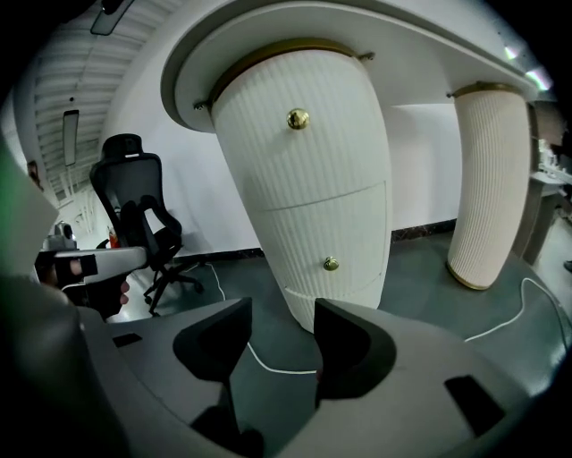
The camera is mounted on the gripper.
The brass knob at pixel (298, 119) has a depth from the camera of 13.0 cm.
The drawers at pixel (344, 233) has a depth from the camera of 20.9 cm.
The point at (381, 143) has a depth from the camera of 16.7 cm.
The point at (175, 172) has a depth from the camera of 81.8 cm.
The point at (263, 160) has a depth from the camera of 18.5 cm.
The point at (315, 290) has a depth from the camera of 28.5 cm.
